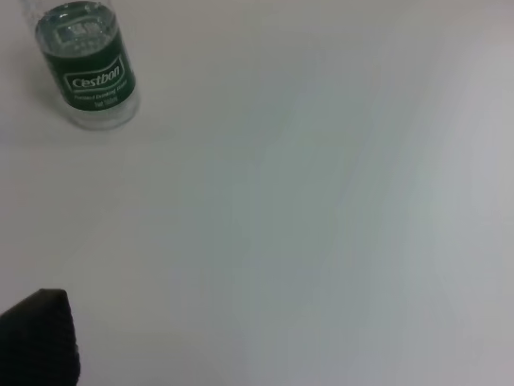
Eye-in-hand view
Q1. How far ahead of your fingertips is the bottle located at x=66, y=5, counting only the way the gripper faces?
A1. about 0.25 m

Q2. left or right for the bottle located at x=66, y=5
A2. left

